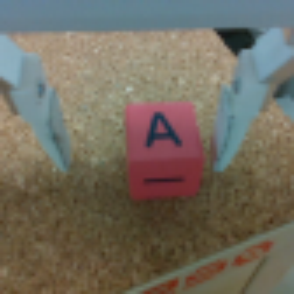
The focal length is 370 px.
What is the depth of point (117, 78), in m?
0.229
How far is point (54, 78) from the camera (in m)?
0.227
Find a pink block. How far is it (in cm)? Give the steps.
Pixel: (162, 152)
Edge pixels: (164, 103), (164, 194)
Size in the image = 194 - 103 = 91 px
True size: about 4.3 cm
Depth = focal length * true size / size in the image = 370 * 4.3 / 91 = 17.5 cm
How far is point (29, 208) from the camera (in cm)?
17.8
